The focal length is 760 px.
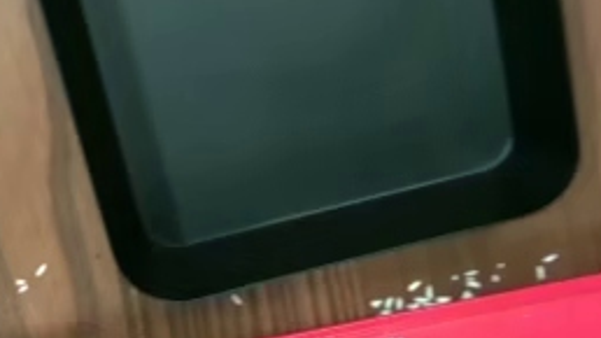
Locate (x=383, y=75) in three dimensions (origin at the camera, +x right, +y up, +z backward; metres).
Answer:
(0.035, 0.040, -0.331)

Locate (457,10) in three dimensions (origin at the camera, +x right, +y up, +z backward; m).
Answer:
(0.066, 0.067, -0.329)

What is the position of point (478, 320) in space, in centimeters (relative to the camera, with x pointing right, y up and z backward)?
(8.2, -7.1, -36.0)

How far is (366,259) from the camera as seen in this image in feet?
1.137

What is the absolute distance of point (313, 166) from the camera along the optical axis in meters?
0.334

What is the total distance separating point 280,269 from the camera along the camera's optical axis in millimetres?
328

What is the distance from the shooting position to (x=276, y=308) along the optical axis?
34.5 cm

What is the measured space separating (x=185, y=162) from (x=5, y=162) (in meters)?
0.077

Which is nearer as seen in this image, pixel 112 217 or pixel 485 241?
pixel 112 217

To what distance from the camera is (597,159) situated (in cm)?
35.4

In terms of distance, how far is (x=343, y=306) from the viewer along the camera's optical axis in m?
0.350

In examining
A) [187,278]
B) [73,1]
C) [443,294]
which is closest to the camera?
[73,1]

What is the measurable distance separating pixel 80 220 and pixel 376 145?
134 millimetres

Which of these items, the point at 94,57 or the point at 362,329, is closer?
the point at 94,57

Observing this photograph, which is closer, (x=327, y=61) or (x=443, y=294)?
(x=327, y=61)

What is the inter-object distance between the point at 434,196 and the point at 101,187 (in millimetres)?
146

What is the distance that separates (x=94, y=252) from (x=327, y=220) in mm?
104

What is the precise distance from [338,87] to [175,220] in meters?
0.091

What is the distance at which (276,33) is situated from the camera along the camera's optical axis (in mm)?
320

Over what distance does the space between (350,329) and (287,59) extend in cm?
12.6

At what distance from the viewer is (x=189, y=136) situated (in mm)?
323

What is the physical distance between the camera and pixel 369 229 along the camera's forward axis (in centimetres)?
33.6

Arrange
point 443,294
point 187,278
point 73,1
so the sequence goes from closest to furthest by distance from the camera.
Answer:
point 73,1 → point 187,278 → point 443,294
